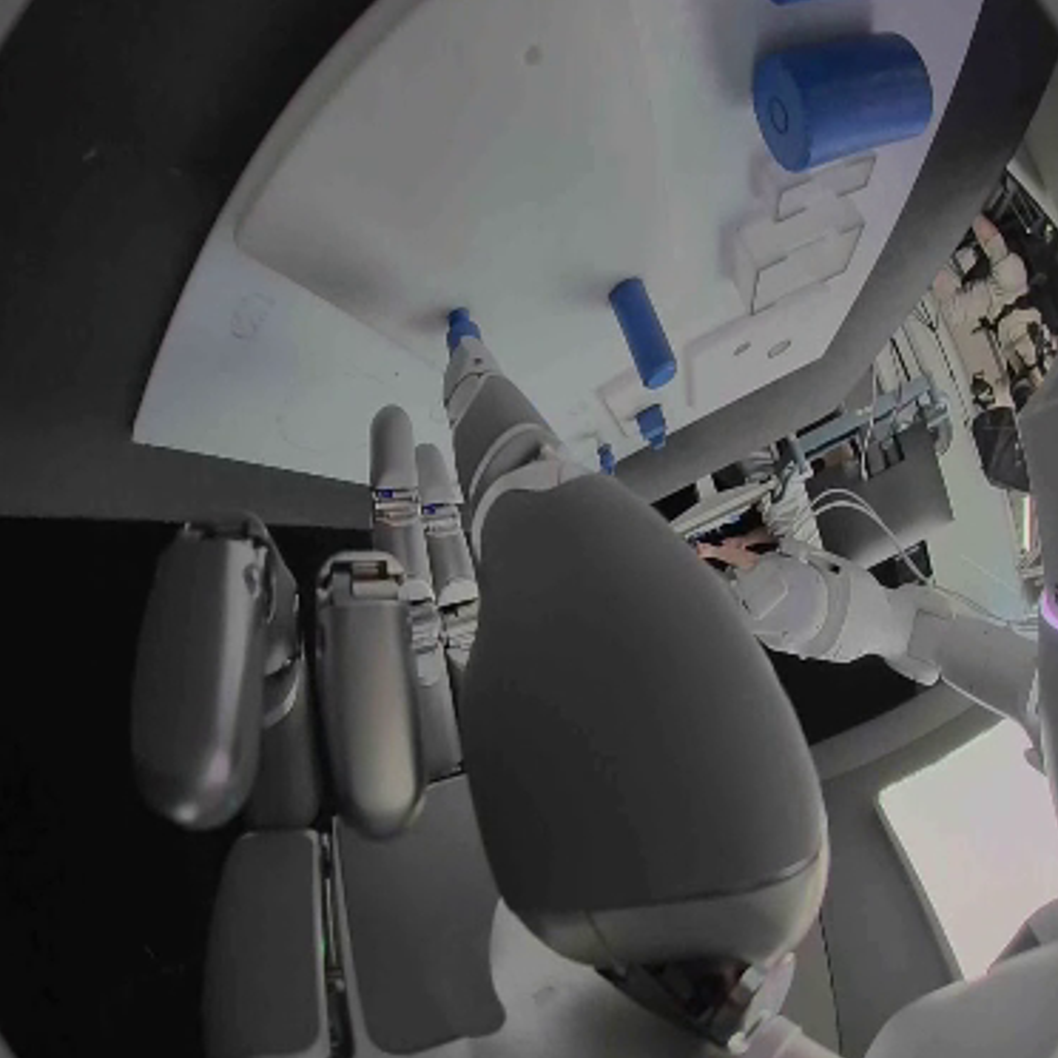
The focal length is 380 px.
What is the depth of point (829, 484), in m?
1.225
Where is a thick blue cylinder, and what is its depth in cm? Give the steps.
Pixel: (649, 345)
Edges: (623, 280), (664, 383)
Size in pixels = √((664 − 623)² + (383 − 280)²) = 111 px
Actual size ≈ 4.2 cm
Depth = focal length × actual size / size in pixels = 380 × 4.2 / 111 = 14.4 cm
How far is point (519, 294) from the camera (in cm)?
14.4
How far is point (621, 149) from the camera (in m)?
0.099
